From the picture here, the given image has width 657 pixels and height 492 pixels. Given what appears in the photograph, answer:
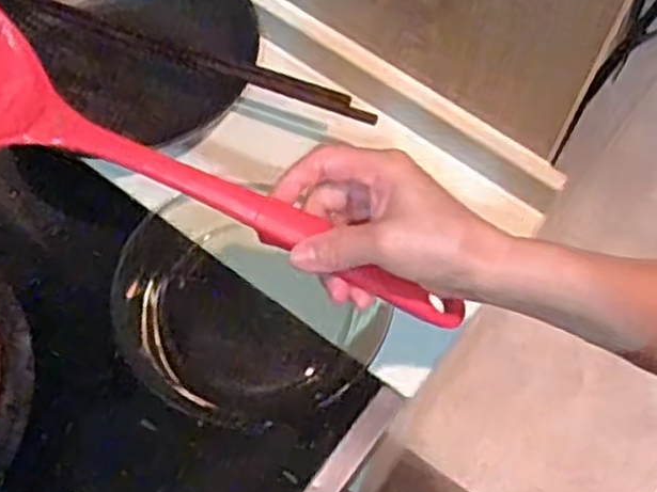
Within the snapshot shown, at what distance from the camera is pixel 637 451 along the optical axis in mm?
1185

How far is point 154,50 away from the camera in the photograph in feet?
2.083

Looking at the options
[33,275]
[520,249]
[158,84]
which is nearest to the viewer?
[520,249]

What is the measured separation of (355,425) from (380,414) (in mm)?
19

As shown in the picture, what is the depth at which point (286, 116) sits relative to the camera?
66.3 cm

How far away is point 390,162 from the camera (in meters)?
0.411

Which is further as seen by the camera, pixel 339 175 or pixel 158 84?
pixel 158 84

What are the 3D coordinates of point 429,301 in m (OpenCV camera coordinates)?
(0.057, 0.031, 0.446)

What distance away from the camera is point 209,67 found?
629 mm

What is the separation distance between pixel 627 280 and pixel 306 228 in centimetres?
17.1

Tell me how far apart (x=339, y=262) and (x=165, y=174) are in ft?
0.333

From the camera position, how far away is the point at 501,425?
1.247 meters

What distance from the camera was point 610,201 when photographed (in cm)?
155.2

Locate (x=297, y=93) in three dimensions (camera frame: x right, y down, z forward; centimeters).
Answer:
(-2.3, -11.7, 61.5)

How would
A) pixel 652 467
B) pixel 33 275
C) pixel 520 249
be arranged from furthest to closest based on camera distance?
pixel 652 467
pixel 33 275
pixel 520 249

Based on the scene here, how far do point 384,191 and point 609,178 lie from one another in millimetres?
1215

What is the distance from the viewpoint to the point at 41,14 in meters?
0.639

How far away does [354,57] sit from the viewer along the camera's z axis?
655mm

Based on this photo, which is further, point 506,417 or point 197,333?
point 506,417

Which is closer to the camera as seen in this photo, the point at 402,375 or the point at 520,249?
the point at 520,249

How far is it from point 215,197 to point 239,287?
174 mm

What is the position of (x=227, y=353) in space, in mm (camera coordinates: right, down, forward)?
(-71, 75, 572)
